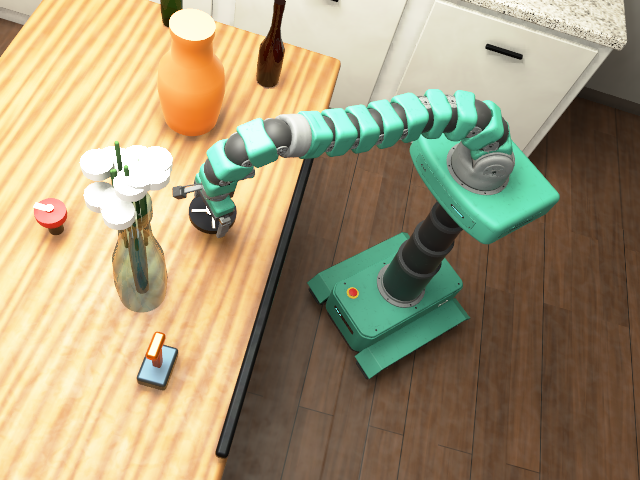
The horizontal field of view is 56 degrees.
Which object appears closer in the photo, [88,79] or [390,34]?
[88,79]

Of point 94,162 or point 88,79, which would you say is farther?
point 88,79

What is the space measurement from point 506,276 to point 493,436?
2.450 feet

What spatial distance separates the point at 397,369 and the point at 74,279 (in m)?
1.42

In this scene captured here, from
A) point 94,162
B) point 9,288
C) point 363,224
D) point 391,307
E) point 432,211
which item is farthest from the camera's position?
point 363,224

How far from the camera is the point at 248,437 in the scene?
7.284 feet

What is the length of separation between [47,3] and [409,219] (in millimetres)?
1717

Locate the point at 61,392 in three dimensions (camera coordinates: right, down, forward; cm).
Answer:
(-56.6, 33.4, 132.8)

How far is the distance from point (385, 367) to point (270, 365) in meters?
0.45

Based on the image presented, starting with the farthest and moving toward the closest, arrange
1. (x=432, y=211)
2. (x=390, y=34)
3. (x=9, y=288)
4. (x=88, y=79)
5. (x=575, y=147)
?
(x=575, y=147) → (x=390, y=34) → (x=432, y=211) → (x=88, y=79) → (x=9, y=288)

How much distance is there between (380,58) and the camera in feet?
8.74

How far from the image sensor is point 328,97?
1.92 m

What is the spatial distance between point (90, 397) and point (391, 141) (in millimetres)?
899

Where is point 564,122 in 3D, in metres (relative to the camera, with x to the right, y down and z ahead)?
(1.367, -0.657, 3.394)

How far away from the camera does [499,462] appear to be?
92.67 inches

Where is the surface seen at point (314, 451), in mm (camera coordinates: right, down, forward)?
(-20, 781, 2240)

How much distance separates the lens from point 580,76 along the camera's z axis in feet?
8.33

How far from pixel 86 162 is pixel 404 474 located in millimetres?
1733

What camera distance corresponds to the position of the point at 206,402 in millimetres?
1377

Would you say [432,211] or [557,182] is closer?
[432,211]

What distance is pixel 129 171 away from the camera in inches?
40.36

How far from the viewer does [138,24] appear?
192.0 centimetres

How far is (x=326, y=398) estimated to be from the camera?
92.46 inches
